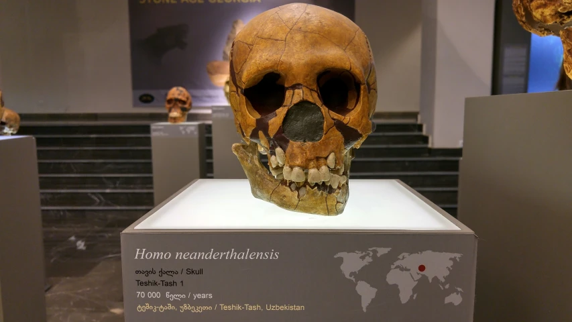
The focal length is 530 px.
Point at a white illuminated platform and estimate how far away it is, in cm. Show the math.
Location: (271, 217)
Endpoints: (137, 225), (459, 227)
Span in pixels = √((459 - 137)² + (227 - 225)²) = 322 px
Real span ≈ 32.9 cm
Distance from the camera = focal length × real span / span in pixels = 530 × 32.9 / 322 = 54.2 cm
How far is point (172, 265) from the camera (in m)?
0.46
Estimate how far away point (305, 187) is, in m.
0.54
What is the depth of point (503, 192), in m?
0.61
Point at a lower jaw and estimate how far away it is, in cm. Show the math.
Location: (285, 188)
Endpoints: (233, 150), (342, 210)
Span in pixels = √((342 - 233)² + (210 - 150)²) = 124 px
Real span ≈ 12.9 cm
Distance from the camera = focal length × real span / span in pixels = 530 × 12.9 / 124 = 55.1 cm
